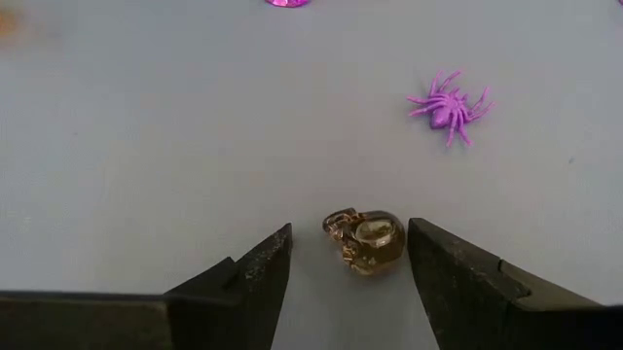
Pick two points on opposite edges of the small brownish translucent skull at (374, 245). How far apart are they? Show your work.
Actual span ~ 2.1 cm
Endpoints: (350, 208), (388, 266)
Span in pixels = sqrt((388 - 350)**2 + (266 - 208)**2) = 69 px
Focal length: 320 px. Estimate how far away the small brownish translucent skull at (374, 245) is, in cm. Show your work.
Distance from the camera = focal length * actual span / span in pixels = 320 * 2.1 / 69 = 9.7 cm
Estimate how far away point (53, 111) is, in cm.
11.0
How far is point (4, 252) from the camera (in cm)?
9.6
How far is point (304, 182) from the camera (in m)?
0.11
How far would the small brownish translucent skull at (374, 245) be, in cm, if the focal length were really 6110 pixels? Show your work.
Distance from the camera = focal length * actual span / span in pixels = 6110 * 2.1 / 69 = 186.0 cm
